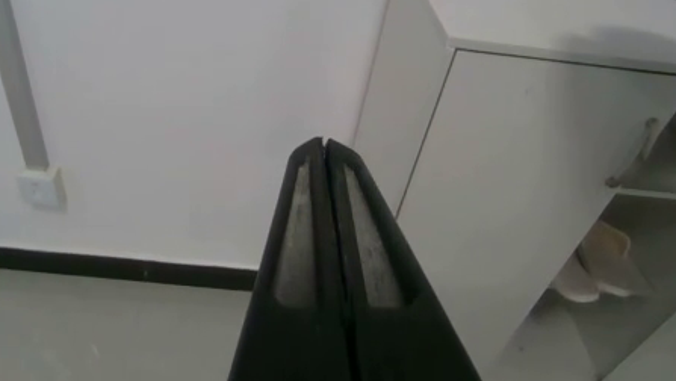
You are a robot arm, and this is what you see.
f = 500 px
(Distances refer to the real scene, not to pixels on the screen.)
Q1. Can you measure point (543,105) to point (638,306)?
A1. 51.1 cm

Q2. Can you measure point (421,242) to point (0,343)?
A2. 78.7 cm

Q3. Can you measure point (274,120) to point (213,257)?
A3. 35.0 cm

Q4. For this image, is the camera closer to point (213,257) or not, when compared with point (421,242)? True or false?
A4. false

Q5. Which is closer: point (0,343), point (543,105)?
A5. point (543,105)

